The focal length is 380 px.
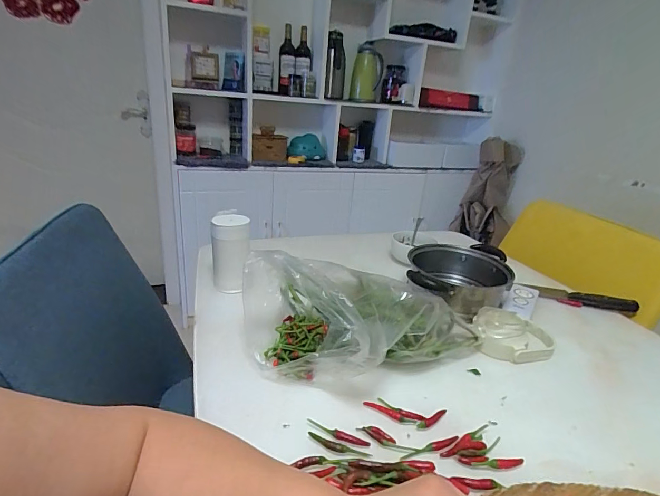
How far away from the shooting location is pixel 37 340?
460mm

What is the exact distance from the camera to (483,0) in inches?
68.61

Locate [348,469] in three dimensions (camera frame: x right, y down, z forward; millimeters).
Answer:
(19, 225, 388)

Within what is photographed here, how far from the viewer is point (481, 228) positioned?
1.896m

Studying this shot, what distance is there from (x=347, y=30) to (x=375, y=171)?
61.6 cm

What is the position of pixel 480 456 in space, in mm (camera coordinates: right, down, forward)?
(166, 229, 420)

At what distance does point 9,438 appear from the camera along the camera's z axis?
9.19 inches

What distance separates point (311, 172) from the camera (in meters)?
1.761

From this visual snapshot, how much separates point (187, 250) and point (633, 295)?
169.0 centimetres

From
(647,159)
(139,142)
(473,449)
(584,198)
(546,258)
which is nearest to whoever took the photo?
(473,449)

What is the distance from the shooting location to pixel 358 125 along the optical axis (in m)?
1.832

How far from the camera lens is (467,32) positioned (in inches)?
69.34

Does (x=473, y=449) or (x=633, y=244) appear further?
(x=633, y=244)

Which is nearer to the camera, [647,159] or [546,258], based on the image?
[546,258]

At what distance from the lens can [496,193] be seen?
1.902m

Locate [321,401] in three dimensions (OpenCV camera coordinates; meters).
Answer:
(-0.010, 0.193, 0.479)

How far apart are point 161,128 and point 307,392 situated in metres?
1.476

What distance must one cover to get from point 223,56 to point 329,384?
1.426 metres

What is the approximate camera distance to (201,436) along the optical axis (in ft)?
1.133

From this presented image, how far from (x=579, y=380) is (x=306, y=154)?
1.440 meters

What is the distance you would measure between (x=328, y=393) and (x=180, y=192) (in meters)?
1.286

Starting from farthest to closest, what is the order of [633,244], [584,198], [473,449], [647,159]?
[584,198]
[647,159]
[633,244]
[473,449]

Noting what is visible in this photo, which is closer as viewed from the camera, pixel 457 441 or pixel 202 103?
pixel 457 441
